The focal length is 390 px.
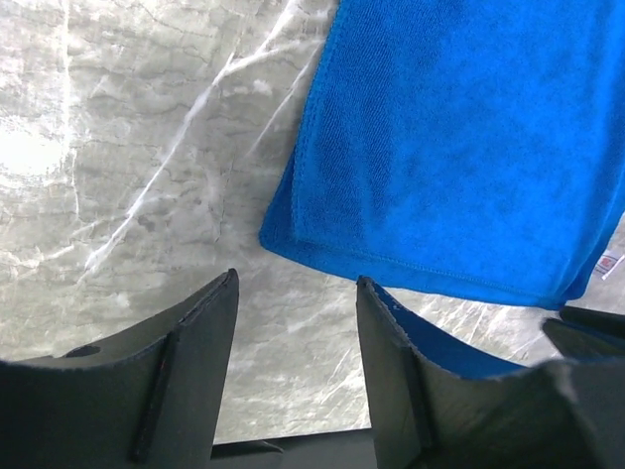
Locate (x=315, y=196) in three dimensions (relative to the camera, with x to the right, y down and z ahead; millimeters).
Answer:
(2, -19, 200)

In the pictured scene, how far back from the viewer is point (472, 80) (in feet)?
0.68

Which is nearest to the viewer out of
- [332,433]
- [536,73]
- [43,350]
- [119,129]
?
[119,129]

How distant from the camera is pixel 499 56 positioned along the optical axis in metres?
0.21

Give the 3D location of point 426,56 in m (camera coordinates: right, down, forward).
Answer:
(0.056, -0.088, 0.191)

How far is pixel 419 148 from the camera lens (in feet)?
0.70

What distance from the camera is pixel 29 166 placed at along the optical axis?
14.7 centimetres

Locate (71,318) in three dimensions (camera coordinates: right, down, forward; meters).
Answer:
(-0.111, 0.039, 0.178)

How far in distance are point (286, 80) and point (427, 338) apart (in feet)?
0.43

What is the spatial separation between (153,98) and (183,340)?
108 millimetres

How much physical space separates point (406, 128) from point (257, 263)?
106 millimetres

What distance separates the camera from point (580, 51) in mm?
228

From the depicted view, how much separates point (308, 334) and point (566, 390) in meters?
0.22

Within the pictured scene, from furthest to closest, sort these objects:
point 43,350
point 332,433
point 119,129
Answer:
point 332,433 > point 43,350 > point 119,129

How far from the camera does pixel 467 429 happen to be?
52 mm

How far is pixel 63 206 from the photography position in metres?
0.16

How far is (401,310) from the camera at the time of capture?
106 mm

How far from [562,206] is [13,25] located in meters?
0.33

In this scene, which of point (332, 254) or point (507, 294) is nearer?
point (332, 254)

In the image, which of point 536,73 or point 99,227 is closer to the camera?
point 99,227

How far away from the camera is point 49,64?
0.449 ft

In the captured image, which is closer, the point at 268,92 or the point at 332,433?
the point at 268,92

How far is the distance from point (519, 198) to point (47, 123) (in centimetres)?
26.8
